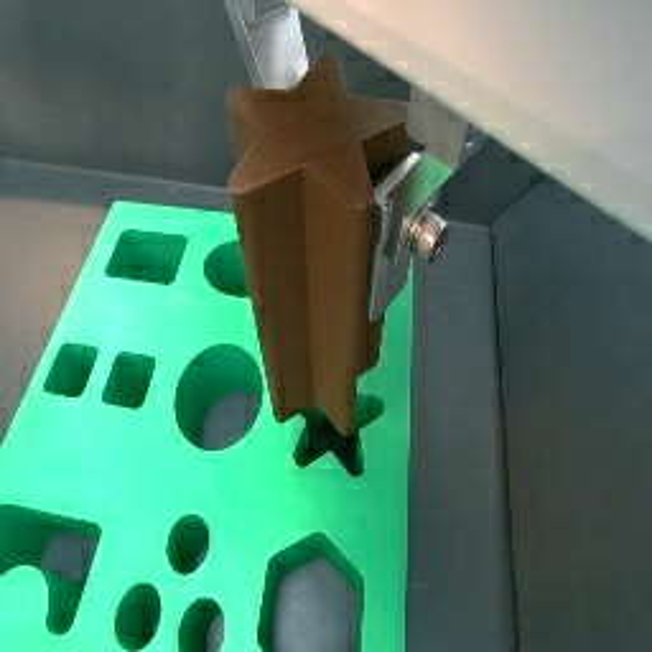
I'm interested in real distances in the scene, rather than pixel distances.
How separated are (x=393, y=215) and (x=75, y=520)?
21.0 cm

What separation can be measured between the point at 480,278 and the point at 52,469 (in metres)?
0.316

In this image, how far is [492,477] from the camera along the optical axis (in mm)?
261

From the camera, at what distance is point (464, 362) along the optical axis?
297 mm

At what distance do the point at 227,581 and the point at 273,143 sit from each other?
160mm

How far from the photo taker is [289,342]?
13.9 centimetres

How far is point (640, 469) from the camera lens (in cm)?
20.1

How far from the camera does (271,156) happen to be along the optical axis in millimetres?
105

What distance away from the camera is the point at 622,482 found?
8.07 inches

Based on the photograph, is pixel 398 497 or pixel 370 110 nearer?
pixel 370 110

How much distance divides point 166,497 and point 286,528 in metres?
0.066

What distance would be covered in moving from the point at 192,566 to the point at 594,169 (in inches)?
9.29

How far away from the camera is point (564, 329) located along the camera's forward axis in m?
0.260

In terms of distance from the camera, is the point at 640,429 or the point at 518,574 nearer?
the point at 640,429

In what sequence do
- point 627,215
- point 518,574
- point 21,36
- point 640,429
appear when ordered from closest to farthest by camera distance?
point 627,215 → point 640,429 → point 518,574 → point 21,36

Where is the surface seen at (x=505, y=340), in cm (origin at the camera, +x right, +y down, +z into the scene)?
(13.9, 0.8, 29.5)

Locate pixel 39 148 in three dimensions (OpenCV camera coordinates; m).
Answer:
(-0.282, -0.134, 0.397)

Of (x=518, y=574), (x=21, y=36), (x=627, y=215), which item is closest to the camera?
(x=627, y=215)

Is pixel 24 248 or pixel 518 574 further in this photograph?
pixel 24 248

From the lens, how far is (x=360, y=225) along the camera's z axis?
10.0 centimetres

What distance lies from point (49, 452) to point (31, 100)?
0.282m

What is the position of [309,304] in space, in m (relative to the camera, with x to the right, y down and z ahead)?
(-0.003, -0.005, 0.132)

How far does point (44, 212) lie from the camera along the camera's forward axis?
376mm
